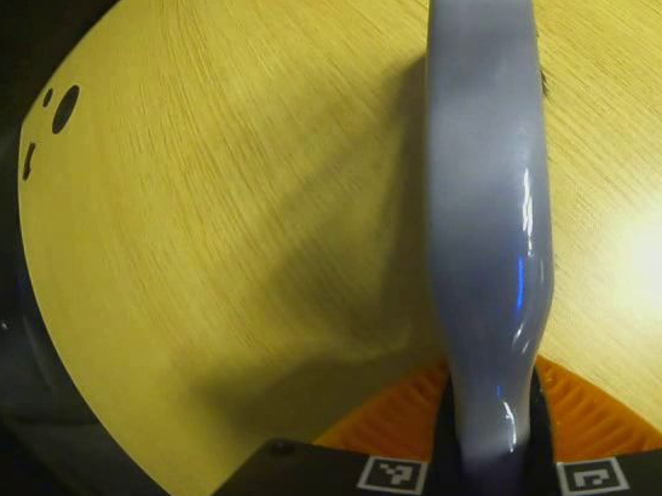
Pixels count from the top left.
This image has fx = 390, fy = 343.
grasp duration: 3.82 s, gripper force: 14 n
Q: How far away does pixel <577, 16> sit from the point where this was shot? Roughly is fine. Reply in plain English.
A: By my estimate, pixel <577, 16> is 132 mm from the camera.
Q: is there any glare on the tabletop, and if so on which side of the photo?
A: yes, a bright patch on the right
Q: Measure the yellow desktop at <231, 146> to the point at <488, 207>, straight line. Roughly is fine. Reply in plain English.
A: Measured point to point, the yellow desktop at <231, 146> and the point at <488, 207> are 163 mm apart.
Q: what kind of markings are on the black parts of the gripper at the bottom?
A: they have small square black and white tags that look like fiducial markers.
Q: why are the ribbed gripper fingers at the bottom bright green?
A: they're not green, they're orange
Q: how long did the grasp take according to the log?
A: 3.82 s
